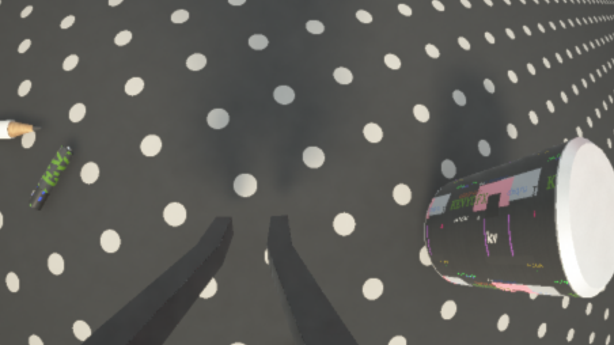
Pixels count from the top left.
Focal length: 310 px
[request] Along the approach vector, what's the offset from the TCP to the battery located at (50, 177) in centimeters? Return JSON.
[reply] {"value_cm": 1.0}
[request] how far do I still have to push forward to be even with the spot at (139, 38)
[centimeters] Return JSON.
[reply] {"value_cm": 7.3}
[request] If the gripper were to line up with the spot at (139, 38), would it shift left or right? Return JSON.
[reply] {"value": "left"}
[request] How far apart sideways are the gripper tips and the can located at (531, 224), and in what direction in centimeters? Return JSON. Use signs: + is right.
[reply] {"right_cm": 11.8}
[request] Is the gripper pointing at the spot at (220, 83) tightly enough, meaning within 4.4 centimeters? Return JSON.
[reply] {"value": false}
